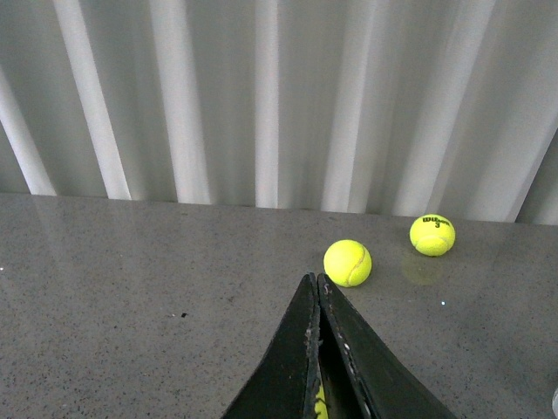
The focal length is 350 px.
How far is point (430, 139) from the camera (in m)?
0.594
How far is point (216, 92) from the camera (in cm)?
58.1
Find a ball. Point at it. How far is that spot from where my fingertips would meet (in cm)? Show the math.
Where the fingertips would meet: pixel (309, 288), depth: about 10.2 cm
Ball: pixel (347, 261), depth: about 46.8 cm
Forward = object depth - fingertip depth = 46.8 - 10.2 = 36.6 cm
Right of the fingertips: about 8.4 cm
Down from the fingertips: about 4.1 cm
Distance = sqrt(forward^2 + right^2 + down^2) = sqrt(36.6^2 + 8.4^2 + 4.1^2) = 37.8 cm
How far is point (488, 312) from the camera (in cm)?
46.7
